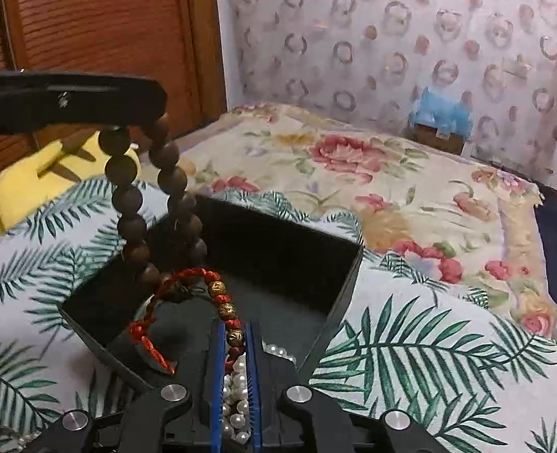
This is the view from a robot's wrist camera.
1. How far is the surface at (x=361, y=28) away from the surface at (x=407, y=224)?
~1.46 m
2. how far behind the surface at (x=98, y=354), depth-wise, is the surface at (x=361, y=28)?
~1.44 m
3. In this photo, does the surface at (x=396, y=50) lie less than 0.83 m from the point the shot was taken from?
No
